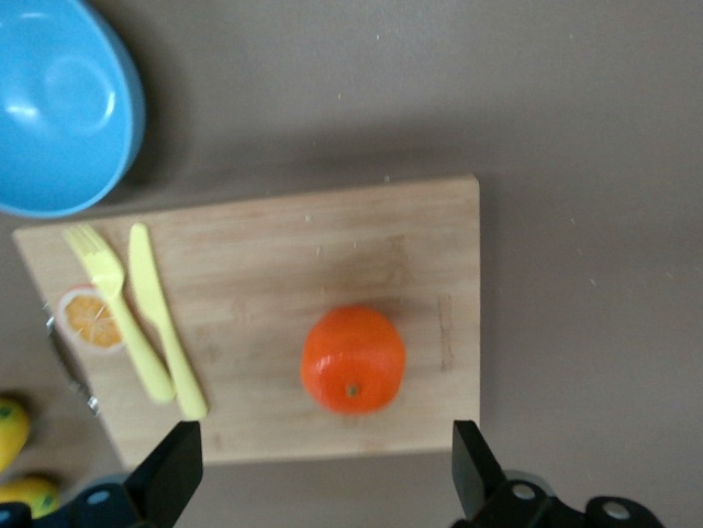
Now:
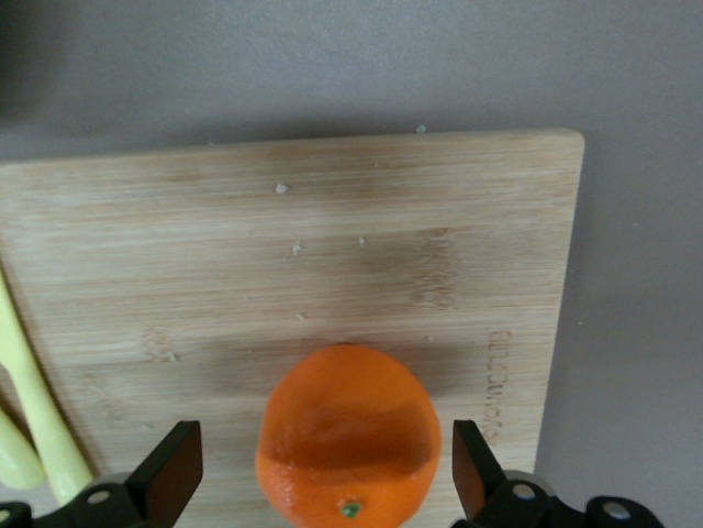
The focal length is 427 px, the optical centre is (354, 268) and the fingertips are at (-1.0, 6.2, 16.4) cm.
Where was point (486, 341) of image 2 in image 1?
[435, 301]
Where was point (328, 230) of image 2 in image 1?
[336, 239]
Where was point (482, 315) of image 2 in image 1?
[431, 285]
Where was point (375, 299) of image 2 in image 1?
[365, 278]
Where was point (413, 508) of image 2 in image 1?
[390, 393]
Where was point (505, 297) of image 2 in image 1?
[444, 274]
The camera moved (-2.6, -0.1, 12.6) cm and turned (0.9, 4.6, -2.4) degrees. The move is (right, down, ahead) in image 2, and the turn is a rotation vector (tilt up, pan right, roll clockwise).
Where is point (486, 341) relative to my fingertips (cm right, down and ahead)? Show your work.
In image 1: (435, 301)
Lens distortion: small
With the camera's turn undone = (435, 301) rotated by (-0.9, -4.6, 2.4) degrees = (398, 310)
Disparity in x = 398 - 486 = -88 px
Pixels from centre = 398 - 354 = 44 px
Depth = (focal length * move right - pixels from centre * move ahead) / disparity = (427 * (-2.6) - 44 * 12.6) / (-88) = (-1110.2 - 554.4) / (-88) = -1664.6 / (-88) = 18.9 cm
Right of the camera = (x - centre x) * depth / focal length = (486 - 354) * 18.9 / 427 = 5.8 cm
Down from the camera = (y - centre y) * depth / focal length = (341 - 268) * 18.9 / 427 = 3.2 cm
From the fingertips = (right, down, depth) - fingertips = (5.8, 3.2, 18.9) - (-1.0, 6.2, 16.4) = (6.8, -3.0, 2.5) cm
Between the fingers? no
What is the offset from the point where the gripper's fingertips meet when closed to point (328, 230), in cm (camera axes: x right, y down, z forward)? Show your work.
In image 1: (336, 239)
Lens distortion: small, but the parallax is too slight for a reliable depth
Depth: about 16.9 cm
Right of the camera = (x - centre x) * depth / focal length = (328 - 354) * 16.9 / 427 = -1.0 cm
Down from the camera = (y - centre y) * depth / focal length = (230 - 268) * 16.9 / 427 = -1.5 cm
From the fingertips = (right, down, depth) - fingertips = (-1.0, -1.5, 16.9) - (-1.0, 6.2, 16.4) = (0.0, -7.7, 0.5) cm
Between the fingers? no
